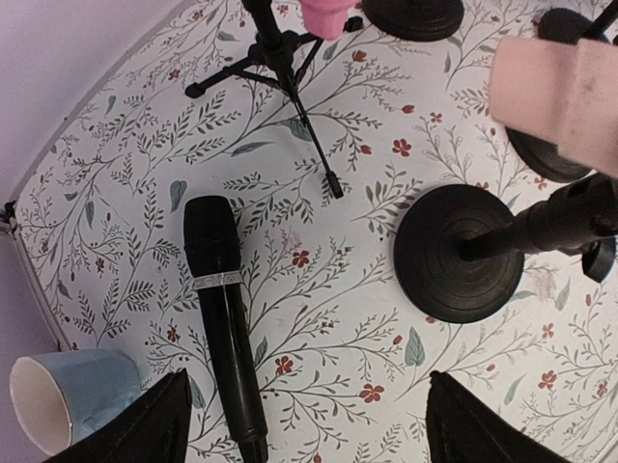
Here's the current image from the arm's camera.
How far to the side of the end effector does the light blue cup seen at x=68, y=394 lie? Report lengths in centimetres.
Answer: Left by 16.8 centimetres
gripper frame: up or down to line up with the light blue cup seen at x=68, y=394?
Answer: Down
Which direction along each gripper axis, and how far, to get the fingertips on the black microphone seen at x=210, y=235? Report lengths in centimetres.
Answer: Left by 7.3 centimetres; down by 2.3 centimetres; forward by 15.4 centimetres
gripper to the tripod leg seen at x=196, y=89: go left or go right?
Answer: Left
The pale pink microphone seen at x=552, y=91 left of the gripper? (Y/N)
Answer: N
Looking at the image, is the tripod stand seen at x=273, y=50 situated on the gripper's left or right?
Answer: Left
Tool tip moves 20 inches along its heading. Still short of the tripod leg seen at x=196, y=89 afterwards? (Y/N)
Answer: N
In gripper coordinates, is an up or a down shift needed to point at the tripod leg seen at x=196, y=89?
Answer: Up
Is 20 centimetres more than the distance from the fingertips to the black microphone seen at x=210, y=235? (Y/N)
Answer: Y
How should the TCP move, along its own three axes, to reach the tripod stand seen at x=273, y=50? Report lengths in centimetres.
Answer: Left by 2.5 centimetres; up by 11.1 centimetres; forward by 18.8 centimetres
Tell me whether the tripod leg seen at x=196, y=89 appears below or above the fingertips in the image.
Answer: Above
